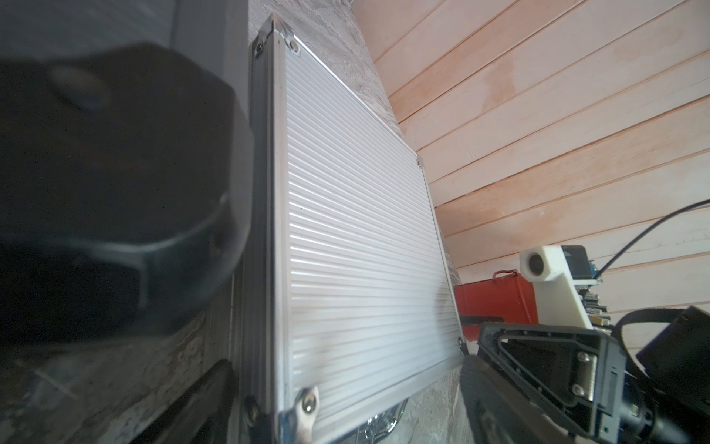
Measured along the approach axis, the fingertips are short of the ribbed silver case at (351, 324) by 2.5 centimeters.
